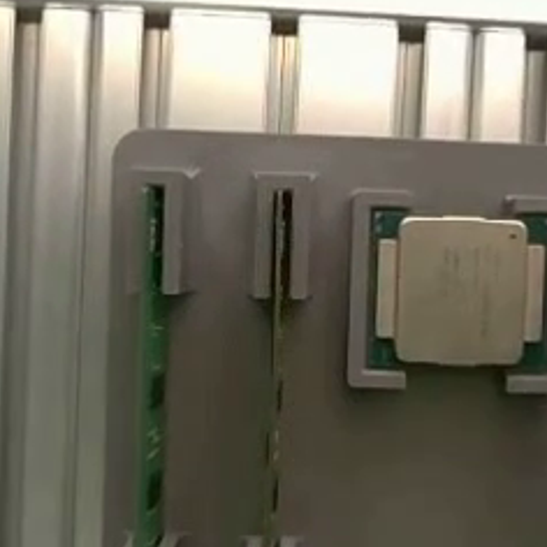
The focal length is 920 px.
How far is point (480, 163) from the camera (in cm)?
28.1
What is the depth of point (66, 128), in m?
0.28
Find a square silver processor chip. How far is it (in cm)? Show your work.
Location: (462, 265)
Opposite edges: (461, 219), (461, 365)
Apparent span = 365 - 219 = 146 px
Physical span ≈ 4.3 cm
Distance = focal length * physical span / apparent span = 920 * 4.3 / 146 = 27.1 cm
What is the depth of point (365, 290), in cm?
26.9
